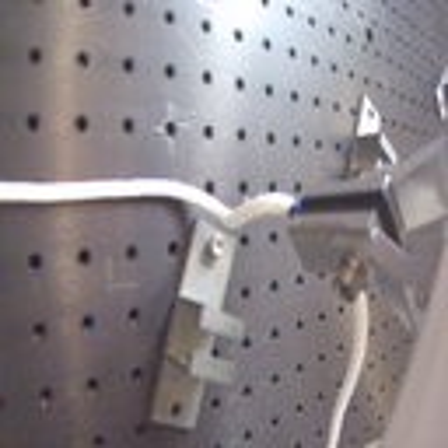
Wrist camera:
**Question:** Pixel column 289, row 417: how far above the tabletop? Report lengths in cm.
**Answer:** 0.0 cm

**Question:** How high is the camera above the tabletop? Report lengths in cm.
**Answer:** 17.5 cm

